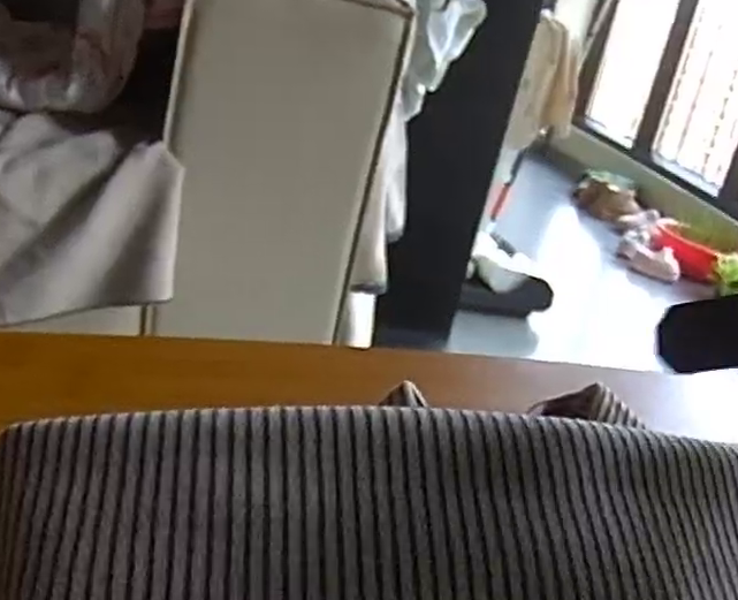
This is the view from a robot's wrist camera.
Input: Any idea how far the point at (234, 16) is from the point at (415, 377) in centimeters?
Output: About 64.4 centimeters
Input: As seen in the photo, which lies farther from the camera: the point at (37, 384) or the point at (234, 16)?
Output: The point at (234, 16)
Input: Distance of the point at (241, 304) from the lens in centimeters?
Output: About 98.6 centimeters
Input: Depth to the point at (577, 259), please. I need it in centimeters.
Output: About 258.6 centimeters
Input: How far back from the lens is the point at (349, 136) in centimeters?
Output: About 94.0 centimeters
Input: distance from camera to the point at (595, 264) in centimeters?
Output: About 259.6 centimeters
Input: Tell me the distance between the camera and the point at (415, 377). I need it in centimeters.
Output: About 33.2 centimeters
